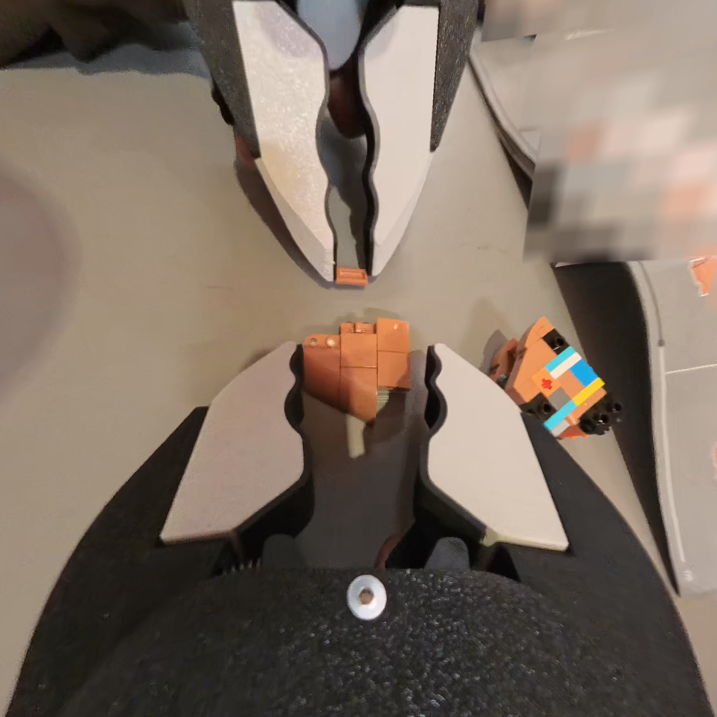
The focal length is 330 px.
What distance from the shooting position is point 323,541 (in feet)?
0.439

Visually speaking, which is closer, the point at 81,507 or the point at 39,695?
the point at 39,695

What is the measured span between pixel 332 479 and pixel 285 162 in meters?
0.128

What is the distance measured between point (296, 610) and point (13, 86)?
0.998ft

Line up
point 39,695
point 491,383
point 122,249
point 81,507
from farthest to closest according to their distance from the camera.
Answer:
point 122,249 > point 81,507 > point 491,383 > point 39,695

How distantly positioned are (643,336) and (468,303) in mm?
97

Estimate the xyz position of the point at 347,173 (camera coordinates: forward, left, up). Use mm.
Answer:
(195, 5, 107)

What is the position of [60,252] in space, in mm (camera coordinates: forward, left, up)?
(167, 144, 51)

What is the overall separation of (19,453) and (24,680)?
0.426ft

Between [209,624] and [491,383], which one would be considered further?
[491,383]

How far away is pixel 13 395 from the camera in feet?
0.473

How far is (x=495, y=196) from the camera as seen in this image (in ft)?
0.645

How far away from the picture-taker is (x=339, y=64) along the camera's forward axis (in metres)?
0.137

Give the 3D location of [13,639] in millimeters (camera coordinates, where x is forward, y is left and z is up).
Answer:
(118, 121, -100)

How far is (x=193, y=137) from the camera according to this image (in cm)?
19.5

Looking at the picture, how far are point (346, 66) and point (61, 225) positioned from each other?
157 mm

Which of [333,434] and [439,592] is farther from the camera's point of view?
[333,434]

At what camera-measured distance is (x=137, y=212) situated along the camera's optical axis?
0.579 feet

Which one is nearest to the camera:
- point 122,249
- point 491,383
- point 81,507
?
point 491,383

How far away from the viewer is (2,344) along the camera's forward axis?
151 millimetres

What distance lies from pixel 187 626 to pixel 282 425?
45 millimetres

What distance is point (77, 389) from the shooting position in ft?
0.481

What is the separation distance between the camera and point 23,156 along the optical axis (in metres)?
0.182
